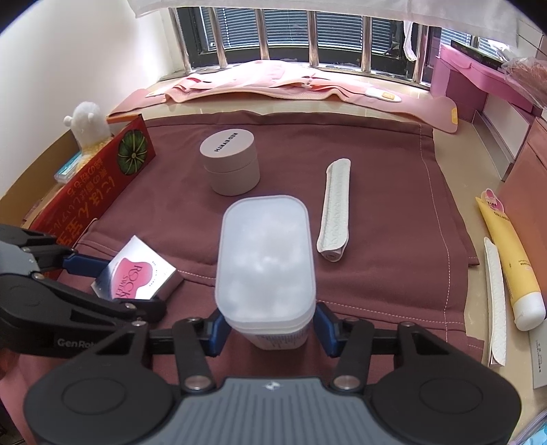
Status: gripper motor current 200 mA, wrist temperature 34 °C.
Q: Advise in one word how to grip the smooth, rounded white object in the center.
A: Gently
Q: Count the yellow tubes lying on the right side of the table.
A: One
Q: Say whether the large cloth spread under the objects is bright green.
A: No
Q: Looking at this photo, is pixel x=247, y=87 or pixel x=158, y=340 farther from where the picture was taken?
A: pixel x=247, y=87
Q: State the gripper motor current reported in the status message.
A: 200 mA
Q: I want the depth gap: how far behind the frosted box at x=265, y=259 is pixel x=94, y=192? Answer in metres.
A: 0.140
